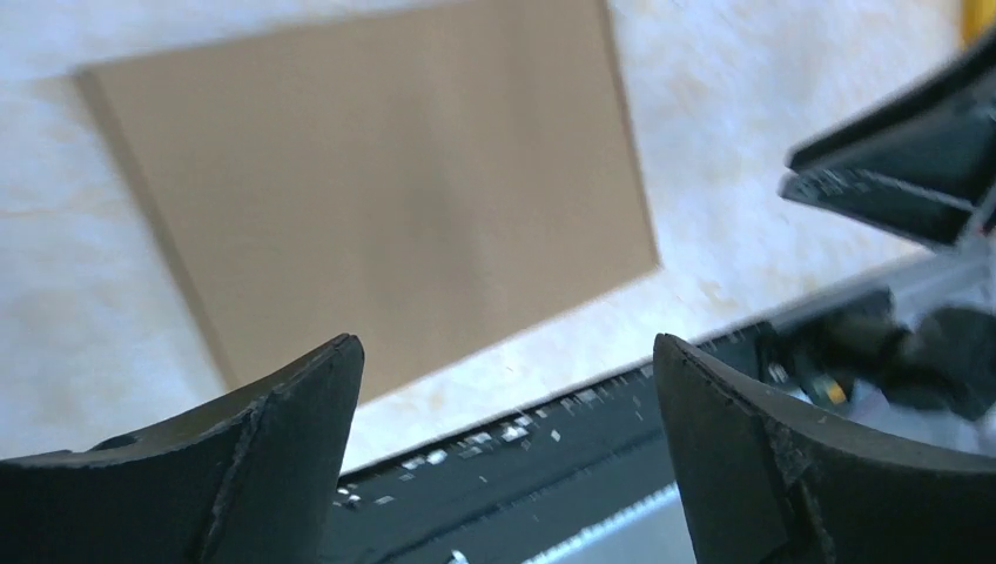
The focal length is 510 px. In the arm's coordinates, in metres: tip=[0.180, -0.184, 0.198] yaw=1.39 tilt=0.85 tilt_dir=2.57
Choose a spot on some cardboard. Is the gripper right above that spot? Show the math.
Cardboard: pixel (378, 163)
Where the gripper would land: (409, 296)
Gap right in the picture ≈ -0.014 m
Gap up in the picture ≈ 0.068 m
Picture right, in the arm's axes = (cos(yaw), sin(yaw)) = (cos(1.39), sin(1.39)) = (0.180, 0.984)
Picture up, in the arm's axes = (-sin(yaw), cos(yaw)) = (-0.984, 0.180)
Move = gap right × picture right + gap up × picture up = -0.014 × (0.180, 0.984) + 0.068 × (-0.984, 0.180) = (-0.069, -0.002) m
Goal = tip + move = (0.180, -0.184) + (-0.069, -0.002) = (0.111, -0.186) m
Length of the move = √((-0.069)² + (-0.002)²) = 0.069 m
Lined up (within 0.02 m)? 0.069 ≥ 0.02, so no
